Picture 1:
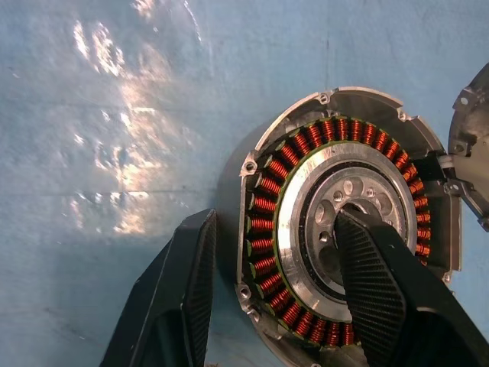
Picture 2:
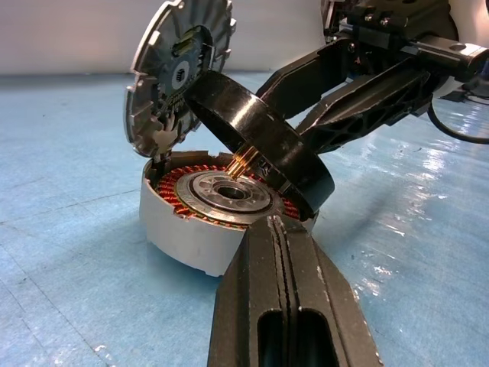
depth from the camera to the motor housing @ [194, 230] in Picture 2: 117 millimeters.
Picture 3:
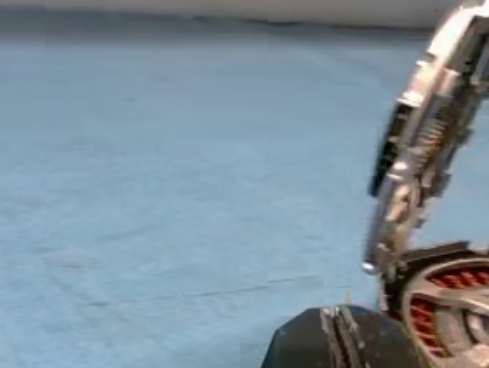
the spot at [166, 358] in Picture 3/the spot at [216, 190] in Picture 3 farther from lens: The spot at [216, 190] in Picture 3.
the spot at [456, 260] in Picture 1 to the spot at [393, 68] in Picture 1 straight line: 116 millimeters.
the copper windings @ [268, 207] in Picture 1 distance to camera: 102 millimeters.
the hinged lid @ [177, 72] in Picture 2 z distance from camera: 134 millimeters.
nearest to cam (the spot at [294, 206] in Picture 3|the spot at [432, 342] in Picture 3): The spot at [432, 342] in Picture 3.
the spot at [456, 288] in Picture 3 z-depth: 185 millimeters.
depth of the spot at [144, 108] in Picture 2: 123 millimeters.
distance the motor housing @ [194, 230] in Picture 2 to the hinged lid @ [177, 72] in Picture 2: 73 millimeters.
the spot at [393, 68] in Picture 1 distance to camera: 177 millimeters.
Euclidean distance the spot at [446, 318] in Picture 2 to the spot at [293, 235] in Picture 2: 112 millimeters.
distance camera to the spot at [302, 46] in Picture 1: 153 millimeters.
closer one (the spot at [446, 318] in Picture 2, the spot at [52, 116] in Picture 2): The spot at [446, 318] in Picture 2.
